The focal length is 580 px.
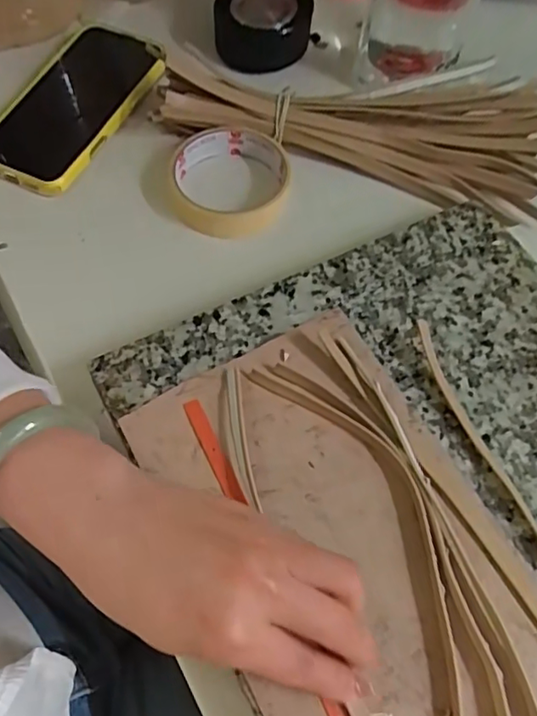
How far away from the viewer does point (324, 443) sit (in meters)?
0.32

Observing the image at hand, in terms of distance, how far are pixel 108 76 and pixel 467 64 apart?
302mm

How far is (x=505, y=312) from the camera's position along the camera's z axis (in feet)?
1.22

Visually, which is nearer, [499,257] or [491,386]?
[491,386]

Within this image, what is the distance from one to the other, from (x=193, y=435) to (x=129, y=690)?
18.8 cm

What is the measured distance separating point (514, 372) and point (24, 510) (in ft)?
0.91

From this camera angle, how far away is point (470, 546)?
0.29 m

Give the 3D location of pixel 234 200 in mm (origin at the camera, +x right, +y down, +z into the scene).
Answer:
(-28, -114, 461)

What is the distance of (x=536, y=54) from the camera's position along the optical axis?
525 mm

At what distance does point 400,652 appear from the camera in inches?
10.29

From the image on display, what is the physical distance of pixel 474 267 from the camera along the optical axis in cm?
38.9

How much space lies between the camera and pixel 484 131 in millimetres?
437

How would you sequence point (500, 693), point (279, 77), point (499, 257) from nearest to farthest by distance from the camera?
point (500, 693)
point (499, 257)
point (279, 77)

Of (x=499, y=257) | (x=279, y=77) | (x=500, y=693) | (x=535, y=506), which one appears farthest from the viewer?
(x=279, y=77)

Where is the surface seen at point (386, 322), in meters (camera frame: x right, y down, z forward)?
(0.068, -0.018, 0.362)

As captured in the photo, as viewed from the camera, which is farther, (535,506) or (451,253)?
(451,253)

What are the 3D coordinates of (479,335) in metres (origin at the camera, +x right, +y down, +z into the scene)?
(0.122, -0.009, 0.363)

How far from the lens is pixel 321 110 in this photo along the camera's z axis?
1.478 ft

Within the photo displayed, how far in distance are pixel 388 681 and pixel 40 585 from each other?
23.3cm

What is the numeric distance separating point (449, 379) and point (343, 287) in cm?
8.4

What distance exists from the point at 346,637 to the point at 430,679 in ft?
0.22

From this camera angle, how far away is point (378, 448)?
31.4 centimetres

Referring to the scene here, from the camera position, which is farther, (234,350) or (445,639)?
(234,350)
